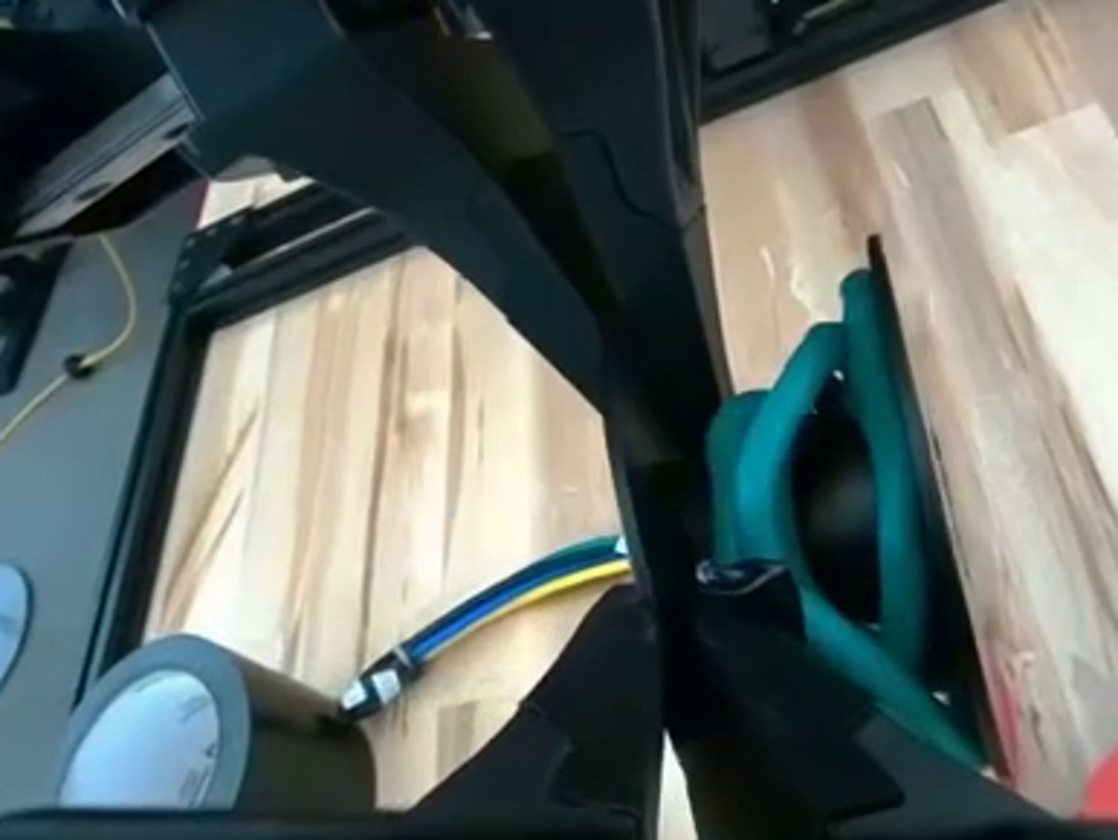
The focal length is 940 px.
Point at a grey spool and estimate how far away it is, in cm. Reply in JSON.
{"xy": [247, 763], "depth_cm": 31.7}
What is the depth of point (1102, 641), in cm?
28.3
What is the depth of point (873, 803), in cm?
6.0
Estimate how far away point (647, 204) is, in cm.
12.0
